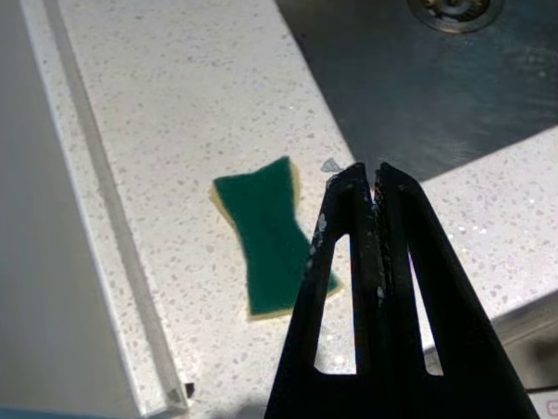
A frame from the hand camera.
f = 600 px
(1) How much farther away does the spot at <495, 55> sit than the spot at <506, 265> in millimeters? Answer in a sentence.
Solution: The spot at <495, 55> is farther from the camera than the spot at <506, 265> by 326 mm.
